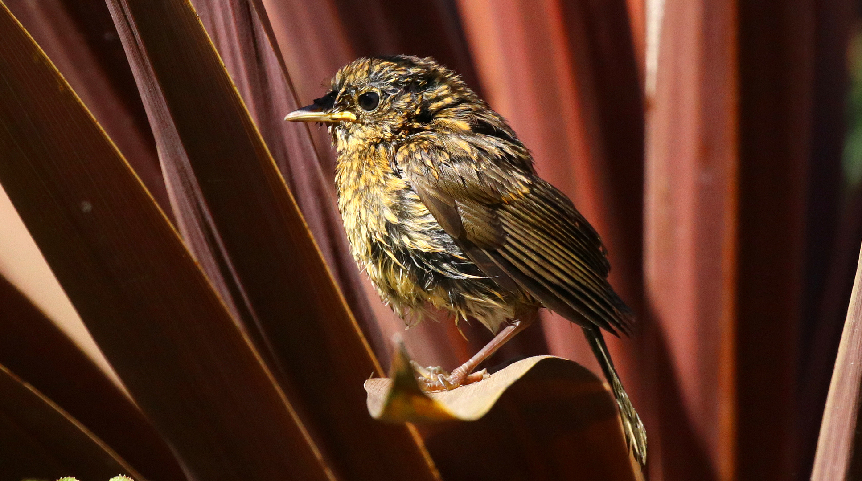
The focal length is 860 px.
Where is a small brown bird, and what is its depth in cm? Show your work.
Location: (461, 214)
Endpoints: (337, 76), (644, 458)
Apparent size = √((644 - 337)² + (458 - 76)²) = 490 px
Physical size ≈ 12.2 cm
Distance from the camera = focal length × physical size / apparent size = 860 × 12.2 / 490 = 21.4 cm
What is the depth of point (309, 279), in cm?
17.3
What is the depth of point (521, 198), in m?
0.22
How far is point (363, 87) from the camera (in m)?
0.22
